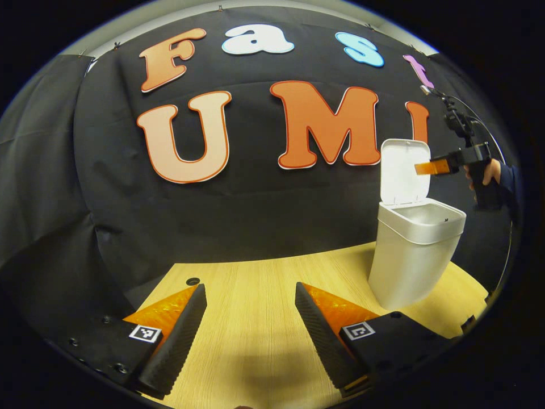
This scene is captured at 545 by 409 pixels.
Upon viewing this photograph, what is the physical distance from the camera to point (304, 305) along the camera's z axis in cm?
11.8

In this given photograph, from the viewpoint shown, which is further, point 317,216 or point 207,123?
point 317,216

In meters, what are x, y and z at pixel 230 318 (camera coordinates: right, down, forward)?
(-0.101, 0.345, 0.386)

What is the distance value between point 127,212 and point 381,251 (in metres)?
0.784

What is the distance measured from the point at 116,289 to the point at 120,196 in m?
0.389

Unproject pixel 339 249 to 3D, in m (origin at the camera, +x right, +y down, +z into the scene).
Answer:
(0.281, 0.206, 0.692)

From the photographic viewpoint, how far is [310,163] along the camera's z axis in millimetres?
528

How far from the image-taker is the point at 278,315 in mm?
396

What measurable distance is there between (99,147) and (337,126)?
28.75 inches

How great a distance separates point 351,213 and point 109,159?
2.749ft

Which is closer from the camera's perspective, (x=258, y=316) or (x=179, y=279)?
(x=258, y=316)

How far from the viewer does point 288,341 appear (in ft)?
0.991

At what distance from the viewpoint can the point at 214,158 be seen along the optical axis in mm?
475

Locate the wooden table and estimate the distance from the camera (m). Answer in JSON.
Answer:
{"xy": [255, 335], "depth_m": 0.328}

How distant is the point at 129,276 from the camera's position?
46.8 centimetres

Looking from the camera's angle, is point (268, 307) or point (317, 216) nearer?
point (268, 307)

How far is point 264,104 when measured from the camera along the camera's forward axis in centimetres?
43.7

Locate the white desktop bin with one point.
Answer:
(410, 261)

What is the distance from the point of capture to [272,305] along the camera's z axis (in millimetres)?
438
